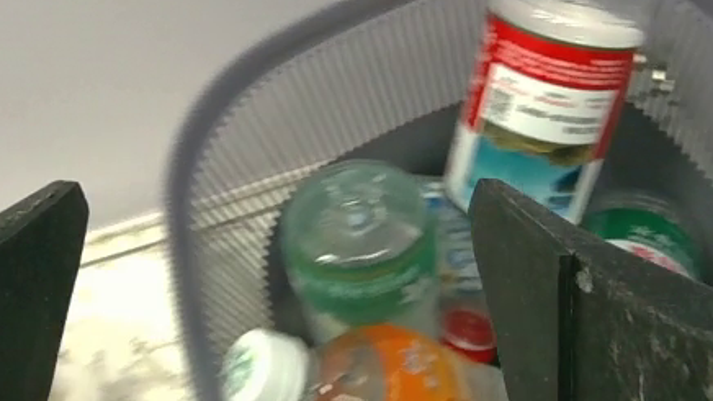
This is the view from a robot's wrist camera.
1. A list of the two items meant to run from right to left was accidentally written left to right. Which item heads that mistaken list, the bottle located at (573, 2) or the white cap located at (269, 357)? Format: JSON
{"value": "the white cap"}
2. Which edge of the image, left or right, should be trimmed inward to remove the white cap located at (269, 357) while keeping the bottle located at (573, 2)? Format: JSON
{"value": "left"}
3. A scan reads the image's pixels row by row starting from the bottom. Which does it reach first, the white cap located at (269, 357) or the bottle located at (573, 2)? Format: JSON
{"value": "the white cap"}
